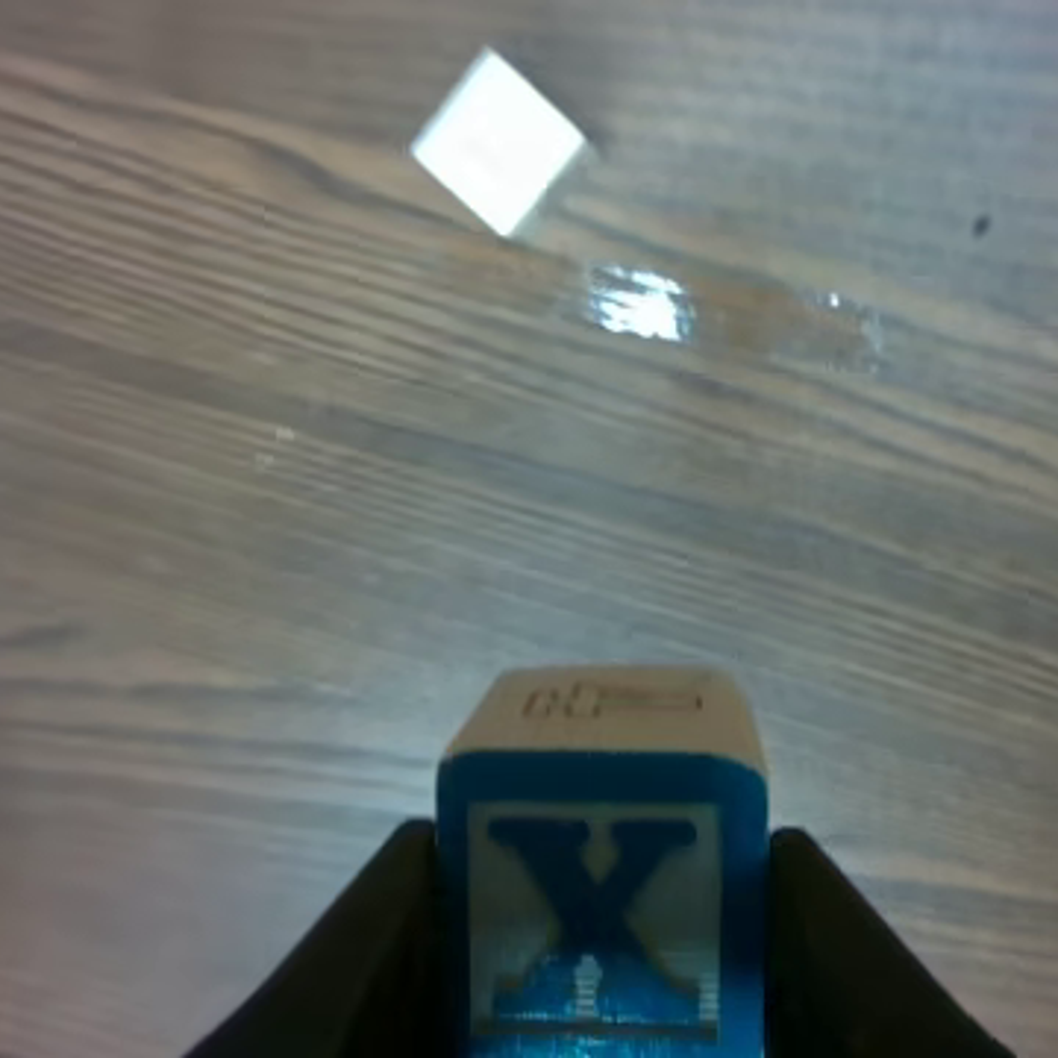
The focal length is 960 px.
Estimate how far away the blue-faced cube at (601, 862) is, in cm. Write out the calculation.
Physical span ≈ 2.8 cm
Edges: (442, 862), (765, 862)
Span in pixels = 765 − 442 = 323 px
Distance from the camera = focal length × physical span ÷ span in pixels = 960 × 2.8 ÷ 323 = 8.3 cm
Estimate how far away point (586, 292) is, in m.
0.257
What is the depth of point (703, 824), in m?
0.080
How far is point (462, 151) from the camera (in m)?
0.222
